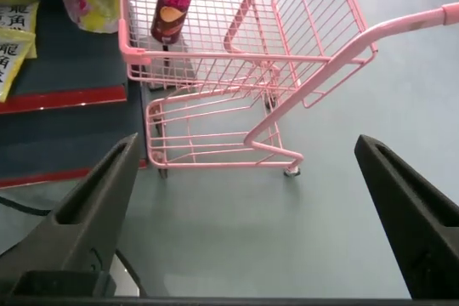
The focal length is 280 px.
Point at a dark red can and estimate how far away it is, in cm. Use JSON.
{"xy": [171, 32], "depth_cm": 60.9}
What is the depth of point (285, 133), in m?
1.329
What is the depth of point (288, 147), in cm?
131.2
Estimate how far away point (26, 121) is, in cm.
101.8
